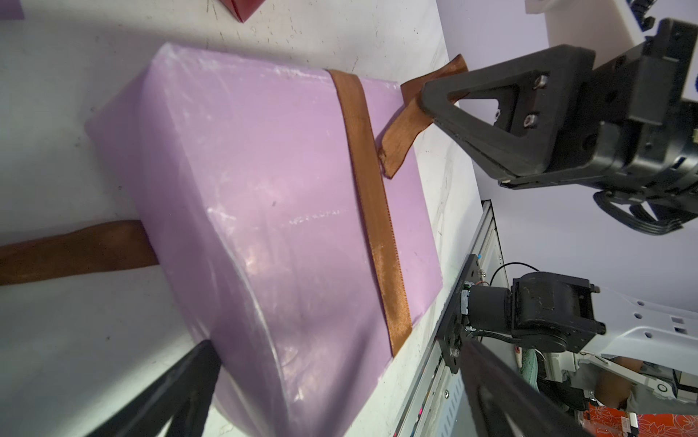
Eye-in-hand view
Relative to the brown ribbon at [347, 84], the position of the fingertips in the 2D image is lower.
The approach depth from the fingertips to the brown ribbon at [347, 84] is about 7.5cm.
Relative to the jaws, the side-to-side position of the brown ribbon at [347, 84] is 0.2cm right.
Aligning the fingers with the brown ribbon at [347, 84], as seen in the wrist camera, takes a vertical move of 8.7cm up.
